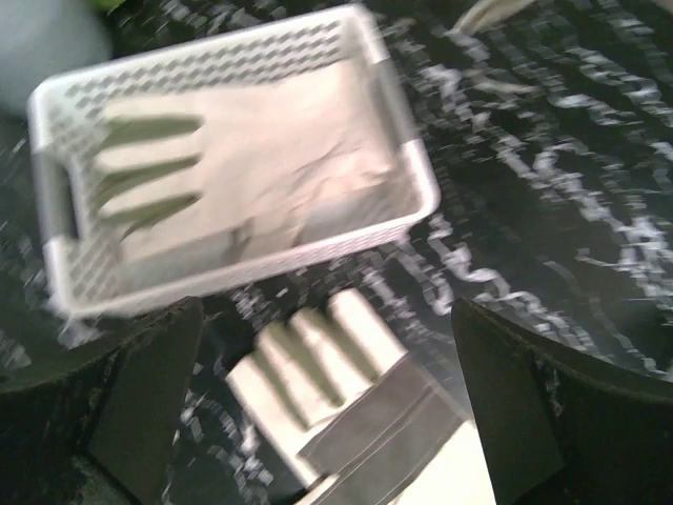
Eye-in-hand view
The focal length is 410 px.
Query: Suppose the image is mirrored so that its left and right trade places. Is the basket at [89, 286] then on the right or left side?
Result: Right
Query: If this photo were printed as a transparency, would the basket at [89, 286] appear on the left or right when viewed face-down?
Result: Right
